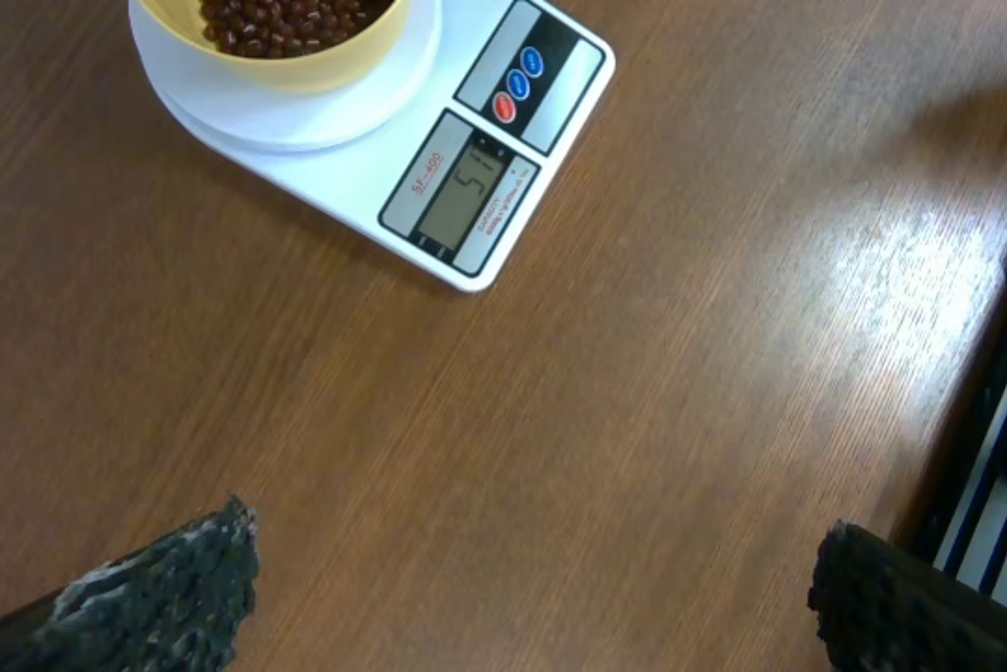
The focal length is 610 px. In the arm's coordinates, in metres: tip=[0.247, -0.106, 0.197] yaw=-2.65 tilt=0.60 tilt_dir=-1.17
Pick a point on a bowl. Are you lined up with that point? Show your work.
Bowl: at (323, 71)
Spot straight below the gripper: (518, 465)
Offset right in the picture ≈ -0.084 m
Offset up in the picture ≈ 0.164 m
Picture right, in the arm's axes = (cos(yaw), sin(yaw)) = (cos(-2.65), sin(-2.65)) = (-0.882, -0.472)
Picture up, in the arm's axes = (-sin(yaw), cos(yaw)) = (0.472, -0.882)
Move = offset right · picture right + offset up · picture up = -0.084 · (-0.882, -0.472) + 0.164 · (0.472, -0.882) = (0.151, -0.105) m
Goal = tip + move = (0.247, -0.106) + (0.151, -0.105) = (0.398, -0.211) m
Distance to move = √(0.151² + (-0.105)²) = 0.184 m
Lined up (within 0.02 m)? 0.184 ≥ 0.02, so no
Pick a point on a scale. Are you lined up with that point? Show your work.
Scale: at (422, 152)
Spot straight below the gripper: (518, 465)
Offset right in the picture ≈ -0.049 m
Offset up in the picture ≈ 0.151 m
Picture right, in the arm's axes = (cos(yaw), sin(yaw)) = (cos(-2.65), sin(-2.65)) = (-0.882, -0.472)
Picture up, in the arm's axes = (-sin(yaw), cos(yaw)) = (0.472, -0.882)
Move = offset right · picture right + offset up · picture up = -0.049 · (-0.882, -0.472) + 0.151 · (0.472, -0.882) = (0.114, -0.110) m
Goal = tip + move = (0.247, -0.106) + (0.114, -0.110) = (0.361, -0.216) m
Distance to move = √(0.114² + (-0.110)²) = 0.158 m
Lined up (within 0.02 m)? 0.158 ≥ 0.02, so no
